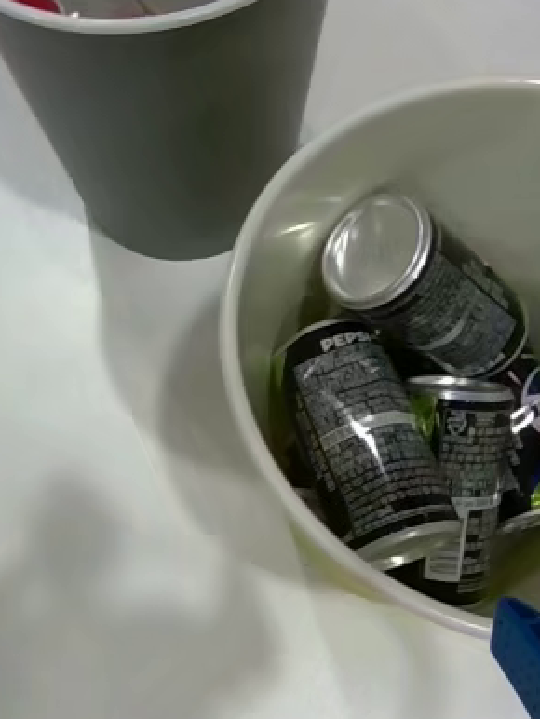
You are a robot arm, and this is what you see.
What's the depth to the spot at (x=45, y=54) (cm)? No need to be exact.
33 cm
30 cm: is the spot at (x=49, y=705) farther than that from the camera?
yep
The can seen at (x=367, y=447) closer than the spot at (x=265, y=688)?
yep
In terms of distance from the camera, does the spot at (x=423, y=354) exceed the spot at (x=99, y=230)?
nope
